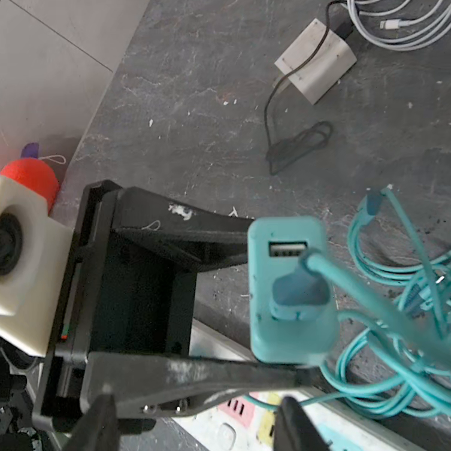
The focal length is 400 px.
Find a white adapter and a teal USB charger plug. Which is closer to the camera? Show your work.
White adapter: at (318, 76), depth ≈ 37.8 cm
Teal USB charger plug: at (294, 326), depth ≈ 12.0 cm
Compare the depths: 12.0 < 37.8
Answer: teal USB charger plug
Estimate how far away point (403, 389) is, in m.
0.282
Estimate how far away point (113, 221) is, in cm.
17.5
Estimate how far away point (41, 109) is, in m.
0.702
